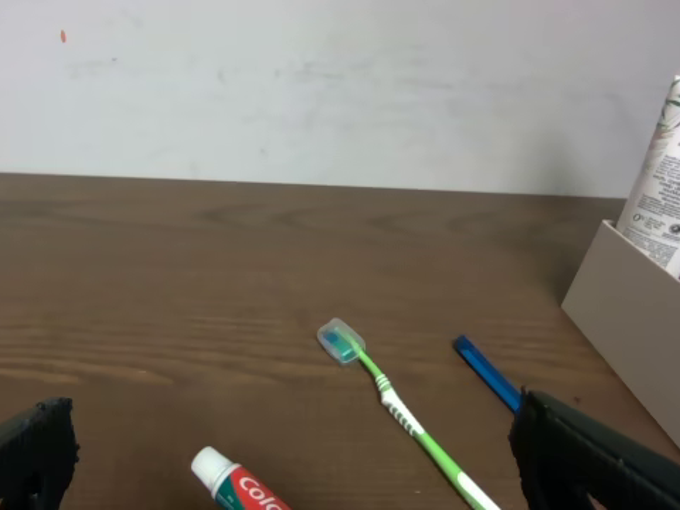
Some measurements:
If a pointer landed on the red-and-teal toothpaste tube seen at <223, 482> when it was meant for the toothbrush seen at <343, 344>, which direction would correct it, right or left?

right

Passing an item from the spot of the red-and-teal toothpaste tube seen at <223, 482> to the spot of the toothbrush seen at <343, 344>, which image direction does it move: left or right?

right

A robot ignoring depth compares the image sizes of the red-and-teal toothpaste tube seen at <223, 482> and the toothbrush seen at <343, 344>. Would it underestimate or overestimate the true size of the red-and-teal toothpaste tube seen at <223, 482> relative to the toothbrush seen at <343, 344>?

overestimate

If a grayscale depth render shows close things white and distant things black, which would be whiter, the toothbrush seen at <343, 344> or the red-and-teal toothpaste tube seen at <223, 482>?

the red-and-teal toothpaste tube

